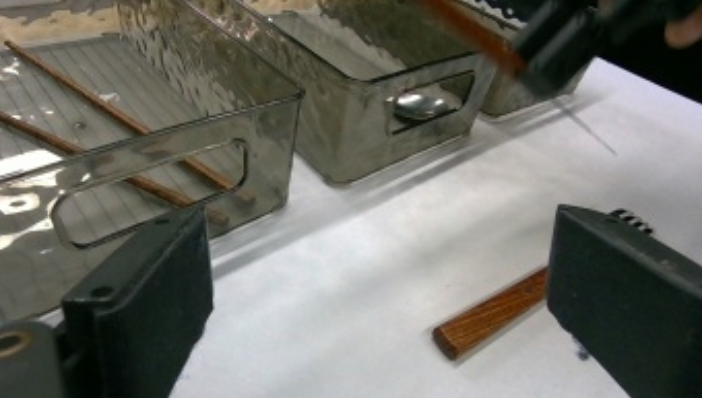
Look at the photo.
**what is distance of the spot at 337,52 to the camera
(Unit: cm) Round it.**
about 43 cm

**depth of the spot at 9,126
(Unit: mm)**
about 271 mm

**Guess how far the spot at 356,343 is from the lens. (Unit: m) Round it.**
about 0.21 m

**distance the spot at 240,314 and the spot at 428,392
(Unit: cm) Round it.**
about 9 cm

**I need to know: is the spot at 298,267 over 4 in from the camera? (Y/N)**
Y

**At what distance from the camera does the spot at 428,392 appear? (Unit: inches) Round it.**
about 8 in

